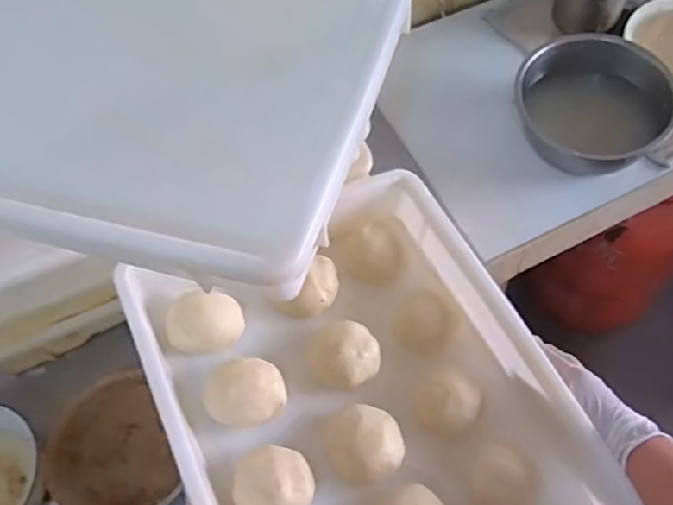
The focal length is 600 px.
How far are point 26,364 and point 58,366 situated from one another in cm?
3.0

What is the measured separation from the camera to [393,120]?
86.1 cm

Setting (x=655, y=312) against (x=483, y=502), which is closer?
(x=483, y=502)

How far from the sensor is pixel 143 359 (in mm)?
502

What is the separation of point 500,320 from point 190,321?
283 millimetres

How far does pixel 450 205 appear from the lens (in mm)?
863

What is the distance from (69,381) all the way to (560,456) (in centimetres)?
53.6

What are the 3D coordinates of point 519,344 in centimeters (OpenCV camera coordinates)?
(17.3, 8.6, 53.5)

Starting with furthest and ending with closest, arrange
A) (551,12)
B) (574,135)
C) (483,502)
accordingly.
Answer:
(551,12) → (574,135) → (483,502)

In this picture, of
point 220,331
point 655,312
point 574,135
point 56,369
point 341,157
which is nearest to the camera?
point 341,157

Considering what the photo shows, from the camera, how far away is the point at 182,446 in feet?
1.52

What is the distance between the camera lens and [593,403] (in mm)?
489

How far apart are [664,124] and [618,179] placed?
3.59 inches

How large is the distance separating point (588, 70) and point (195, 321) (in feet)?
1.96

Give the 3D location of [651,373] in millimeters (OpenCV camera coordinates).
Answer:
(818, 312, 1429)

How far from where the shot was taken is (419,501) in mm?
470

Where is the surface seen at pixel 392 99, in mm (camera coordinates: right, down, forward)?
(85, -215, 857)

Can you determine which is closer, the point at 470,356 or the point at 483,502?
the point at 483,502

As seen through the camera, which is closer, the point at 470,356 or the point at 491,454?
the point at 491,454

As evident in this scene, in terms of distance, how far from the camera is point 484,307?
57.2 cm

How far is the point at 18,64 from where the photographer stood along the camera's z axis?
616mm

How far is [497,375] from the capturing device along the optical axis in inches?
22.29

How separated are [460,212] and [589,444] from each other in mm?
442
